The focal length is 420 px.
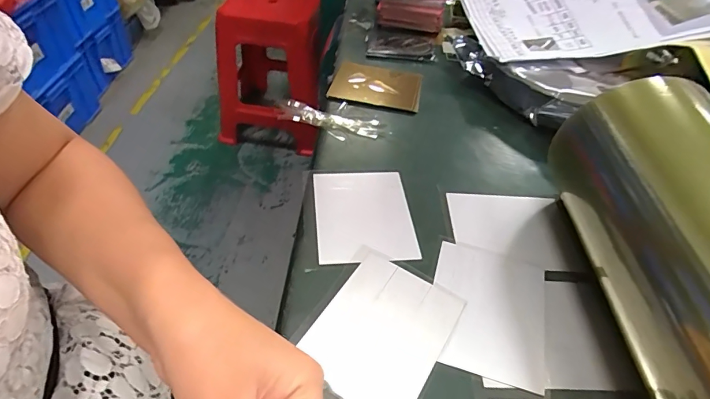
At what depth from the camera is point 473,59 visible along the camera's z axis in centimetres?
50.5

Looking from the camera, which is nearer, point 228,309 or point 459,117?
point 228,309

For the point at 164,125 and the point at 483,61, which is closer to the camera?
the point at 483,61

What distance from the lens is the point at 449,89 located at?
497mm

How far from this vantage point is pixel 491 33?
51.7 cm

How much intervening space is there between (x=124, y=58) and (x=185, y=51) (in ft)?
0.893

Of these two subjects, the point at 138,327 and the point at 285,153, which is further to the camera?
the point at 285,153

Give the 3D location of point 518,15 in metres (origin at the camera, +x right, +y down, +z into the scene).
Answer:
(0.206, -0.232, 0.524)

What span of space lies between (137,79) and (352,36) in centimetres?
149.0

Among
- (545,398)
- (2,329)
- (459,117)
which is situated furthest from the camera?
(459,117)

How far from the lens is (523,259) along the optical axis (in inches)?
12.77

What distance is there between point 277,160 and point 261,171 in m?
0.089

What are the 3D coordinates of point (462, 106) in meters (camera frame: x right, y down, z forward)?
(0.123, -0.106, 0.475)

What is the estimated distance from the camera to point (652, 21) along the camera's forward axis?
49.0 centimetres

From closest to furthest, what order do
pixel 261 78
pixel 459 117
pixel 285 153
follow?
pixel 459 117, pixel 285 153, pixel 261 78

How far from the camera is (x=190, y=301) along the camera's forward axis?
0.673 feet

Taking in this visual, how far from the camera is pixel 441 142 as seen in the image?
431 mm

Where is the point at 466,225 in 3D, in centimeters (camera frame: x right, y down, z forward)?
(9.3, 2.2, 34.9)

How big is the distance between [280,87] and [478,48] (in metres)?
1.261

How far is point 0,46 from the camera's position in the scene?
21.9 cm

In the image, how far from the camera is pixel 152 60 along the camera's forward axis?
1.823 m

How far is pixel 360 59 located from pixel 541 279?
1.167 ft

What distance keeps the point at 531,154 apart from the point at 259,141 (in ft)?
4.103
